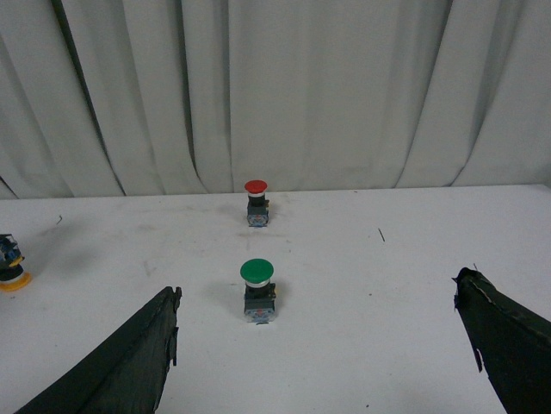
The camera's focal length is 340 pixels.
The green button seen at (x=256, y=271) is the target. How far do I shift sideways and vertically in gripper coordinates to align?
Shift 0.031 meters to the left and 0.189 meters down.

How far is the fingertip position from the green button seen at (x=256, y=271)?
0.301 meters from the fingertips.

